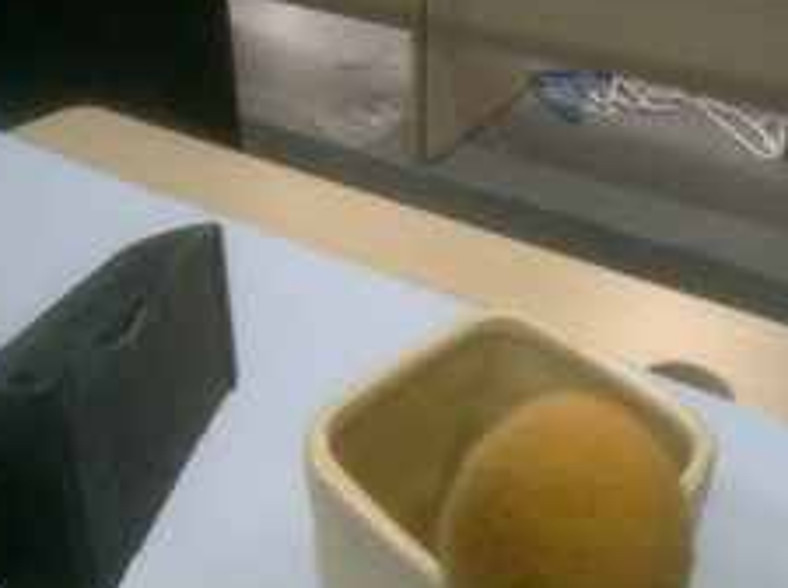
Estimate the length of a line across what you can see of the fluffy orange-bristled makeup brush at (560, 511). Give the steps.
Real size ≈ 3.6 cm
Edges: (443, 511), (688, 511)
Size in the image = 688 − 443 = 245 px
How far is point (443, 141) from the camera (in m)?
1.900
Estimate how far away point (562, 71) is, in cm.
240.3
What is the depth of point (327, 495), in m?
0.175
